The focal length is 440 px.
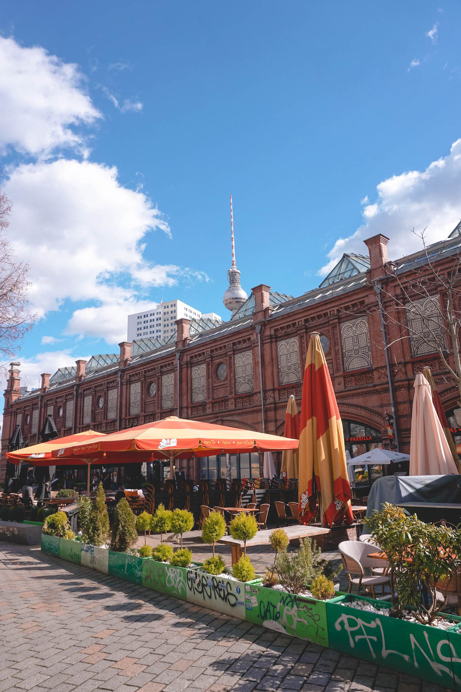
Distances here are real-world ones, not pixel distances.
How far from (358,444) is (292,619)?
47.4ft

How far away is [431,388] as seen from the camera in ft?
40.6

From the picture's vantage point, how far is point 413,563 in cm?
359

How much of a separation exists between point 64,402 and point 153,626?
34.7 m

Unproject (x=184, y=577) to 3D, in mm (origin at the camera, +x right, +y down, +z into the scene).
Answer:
(-592, 3006, 5758)

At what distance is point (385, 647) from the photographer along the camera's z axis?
367cm

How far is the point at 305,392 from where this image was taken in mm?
8000

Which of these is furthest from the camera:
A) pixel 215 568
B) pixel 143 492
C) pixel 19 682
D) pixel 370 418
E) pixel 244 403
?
pixel 244 403

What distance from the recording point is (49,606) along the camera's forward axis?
5.77m

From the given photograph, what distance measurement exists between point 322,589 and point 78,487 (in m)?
27.3

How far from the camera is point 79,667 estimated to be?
3.93 metres

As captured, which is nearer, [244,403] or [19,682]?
[19,682]

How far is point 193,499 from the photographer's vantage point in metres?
12.1

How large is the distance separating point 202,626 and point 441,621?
7.98 ft

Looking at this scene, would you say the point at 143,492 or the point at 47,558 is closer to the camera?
the point at 47,558

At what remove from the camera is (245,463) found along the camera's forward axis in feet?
74.0

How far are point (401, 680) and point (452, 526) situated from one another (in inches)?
109

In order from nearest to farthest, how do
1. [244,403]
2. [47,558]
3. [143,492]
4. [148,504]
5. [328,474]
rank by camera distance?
[328,474] < [47,558] < [148,504] < [143,492] < [244,403]

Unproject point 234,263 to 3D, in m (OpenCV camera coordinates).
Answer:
(0.64, -14.35, 77.06)

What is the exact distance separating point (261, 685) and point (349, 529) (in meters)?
5.54

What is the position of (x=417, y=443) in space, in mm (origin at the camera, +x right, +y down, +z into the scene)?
(3762, 1972, 8930)

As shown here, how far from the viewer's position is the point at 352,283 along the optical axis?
2028 centimetres

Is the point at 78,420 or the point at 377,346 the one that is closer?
the point at 377,346
